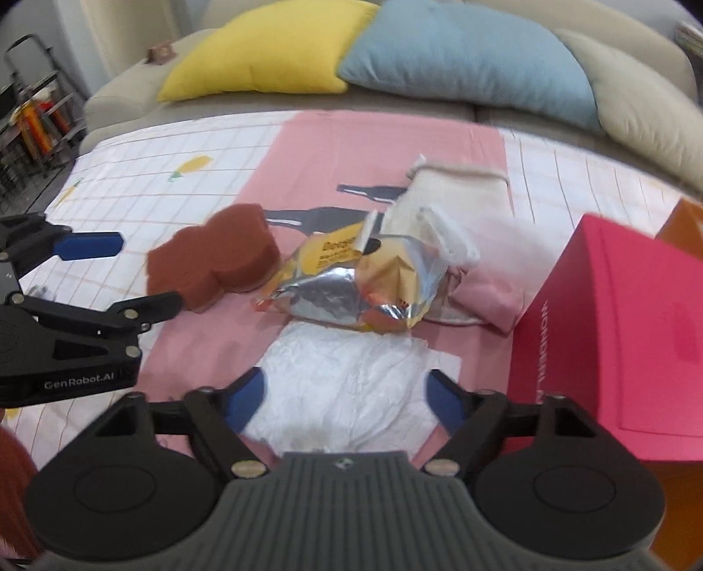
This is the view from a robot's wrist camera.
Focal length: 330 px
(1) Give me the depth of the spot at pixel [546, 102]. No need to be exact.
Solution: Maybe 36 centimeters.
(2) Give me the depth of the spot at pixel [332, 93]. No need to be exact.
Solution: Maybe 45 centimeters.
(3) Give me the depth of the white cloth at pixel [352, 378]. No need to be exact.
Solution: Maybe 20 centimeters.
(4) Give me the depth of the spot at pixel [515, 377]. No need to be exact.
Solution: Maybe 19 centimeters.
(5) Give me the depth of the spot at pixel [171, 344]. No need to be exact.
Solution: Maybe 25 centimeters.
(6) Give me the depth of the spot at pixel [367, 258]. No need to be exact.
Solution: Maybe 20 centimeters.
